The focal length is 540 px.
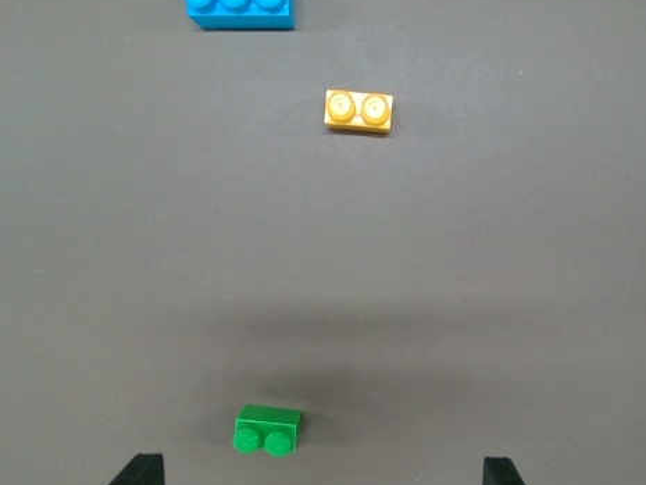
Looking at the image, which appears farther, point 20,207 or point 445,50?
point 20,207

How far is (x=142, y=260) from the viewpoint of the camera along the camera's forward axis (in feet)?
1.88

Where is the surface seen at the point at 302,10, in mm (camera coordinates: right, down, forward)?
(-20, -225, 535)

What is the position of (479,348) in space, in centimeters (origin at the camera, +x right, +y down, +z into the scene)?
(16.6, 11.2, 55.5)

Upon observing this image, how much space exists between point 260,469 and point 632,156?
0.51 m

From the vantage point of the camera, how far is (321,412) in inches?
22.67

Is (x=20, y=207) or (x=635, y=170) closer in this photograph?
(x=635, y=170)

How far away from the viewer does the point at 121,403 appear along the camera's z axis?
1.940 ft

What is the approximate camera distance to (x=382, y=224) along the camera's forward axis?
549mm

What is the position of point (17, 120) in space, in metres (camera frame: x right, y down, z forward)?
(-0.306, -0.122, 0.565)

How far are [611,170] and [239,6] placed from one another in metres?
0.39

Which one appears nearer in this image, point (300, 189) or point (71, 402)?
point (300, 189)

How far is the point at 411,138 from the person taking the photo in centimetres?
53.8

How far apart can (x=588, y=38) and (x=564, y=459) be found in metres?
0.44

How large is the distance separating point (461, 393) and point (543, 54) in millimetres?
356

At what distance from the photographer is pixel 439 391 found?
56.3 centimetres

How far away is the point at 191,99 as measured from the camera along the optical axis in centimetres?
55.1

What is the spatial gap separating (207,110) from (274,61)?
8.2 centimetres

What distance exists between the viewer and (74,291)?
0.58m

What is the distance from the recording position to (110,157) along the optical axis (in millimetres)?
562

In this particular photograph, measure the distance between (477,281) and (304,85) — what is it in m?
0.26
